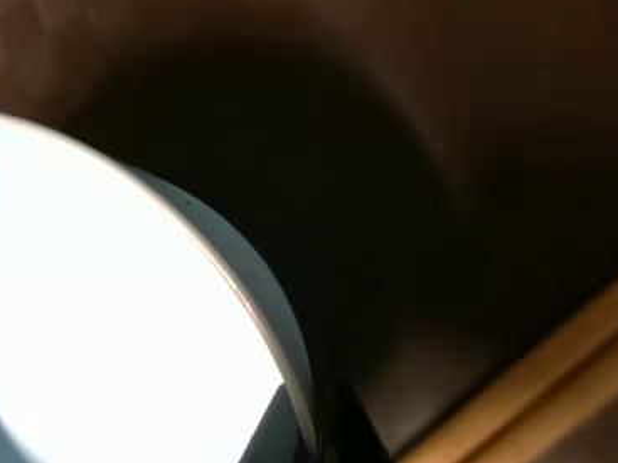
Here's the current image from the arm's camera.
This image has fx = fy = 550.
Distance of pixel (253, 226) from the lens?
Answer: About 13 centimeters
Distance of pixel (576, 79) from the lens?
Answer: About 11 centimeters
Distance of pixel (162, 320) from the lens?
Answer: About 13 centimeters
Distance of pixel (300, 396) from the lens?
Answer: About 8 centimeters
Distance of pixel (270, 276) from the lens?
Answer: About 12 centimeters
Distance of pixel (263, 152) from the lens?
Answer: About 12 centimeters
